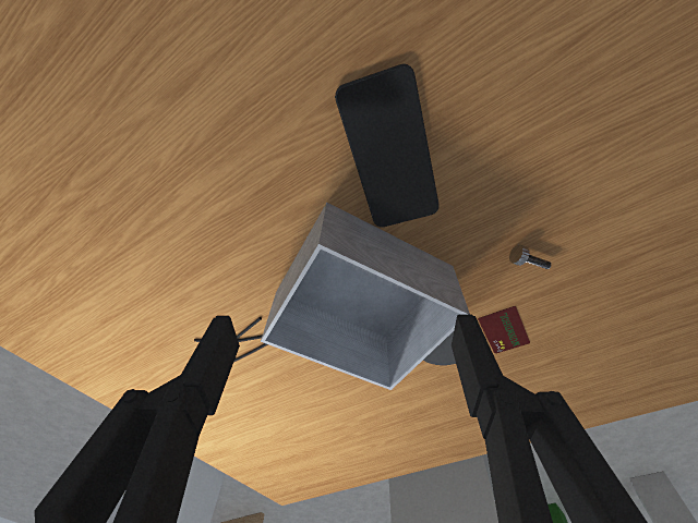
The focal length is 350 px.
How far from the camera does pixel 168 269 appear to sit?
46.8 centimetres

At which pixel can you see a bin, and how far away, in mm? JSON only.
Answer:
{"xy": [362, 303], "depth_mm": 488}

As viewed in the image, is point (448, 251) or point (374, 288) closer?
point (448, 251)

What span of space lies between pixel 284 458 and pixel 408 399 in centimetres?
33.8

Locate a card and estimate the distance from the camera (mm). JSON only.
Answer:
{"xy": [504, 329], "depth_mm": 511}

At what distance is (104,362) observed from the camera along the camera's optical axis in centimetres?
58.8

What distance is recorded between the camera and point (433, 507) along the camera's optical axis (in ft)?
5.568

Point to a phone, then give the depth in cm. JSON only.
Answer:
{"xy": [389, 144], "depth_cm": 35.4}

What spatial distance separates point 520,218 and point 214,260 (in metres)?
0.383

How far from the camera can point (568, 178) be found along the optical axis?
37.7cm

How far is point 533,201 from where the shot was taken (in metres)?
0.394

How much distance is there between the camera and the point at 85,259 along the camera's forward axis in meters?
0.463

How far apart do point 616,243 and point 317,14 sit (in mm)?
416

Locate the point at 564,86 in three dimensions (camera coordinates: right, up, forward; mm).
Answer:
(201, 163, 326)

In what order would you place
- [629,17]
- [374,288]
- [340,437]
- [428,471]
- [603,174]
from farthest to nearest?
[428,471], [340,437], [374,288], [603,174], [629,17]

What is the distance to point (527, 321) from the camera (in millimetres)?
502

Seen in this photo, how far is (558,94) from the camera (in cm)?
33.0

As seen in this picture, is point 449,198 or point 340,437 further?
point 340,437

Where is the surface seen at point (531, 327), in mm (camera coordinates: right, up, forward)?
(265, -96, 508)

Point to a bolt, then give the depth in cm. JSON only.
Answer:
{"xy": [522, 255], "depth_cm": 41.0}

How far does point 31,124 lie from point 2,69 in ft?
0.167
